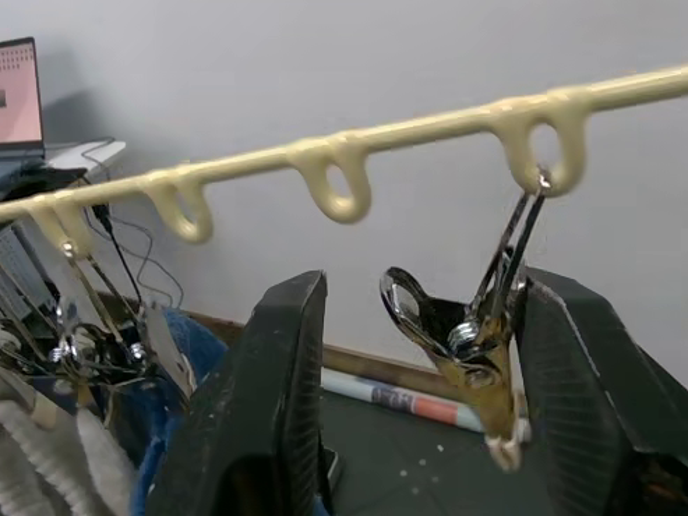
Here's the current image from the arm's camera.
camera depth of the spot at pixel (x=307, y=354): 7.9 cm.
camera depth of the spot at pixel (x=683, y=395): 6.5 cm.
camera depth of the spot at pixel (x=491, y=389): 11.8 cm.
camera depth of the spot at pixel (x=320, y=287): 10.0 cm.
